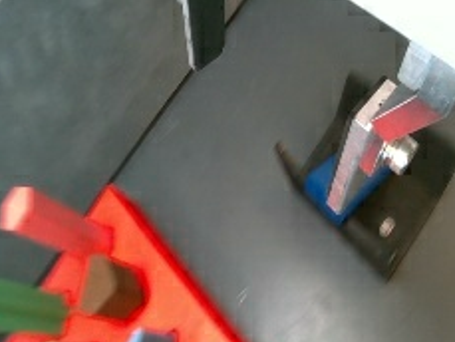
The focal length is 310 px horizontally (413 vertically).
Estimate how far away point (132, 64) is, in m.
0.426
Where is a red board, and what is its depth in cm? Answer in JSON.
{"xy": [175, 303], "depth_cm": 29.8}
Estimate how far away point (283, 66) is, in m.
0.401
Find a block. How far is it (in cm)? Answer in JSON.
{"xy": [112, 289], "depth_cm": 26.8}
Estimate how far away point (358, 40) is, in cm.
37.4
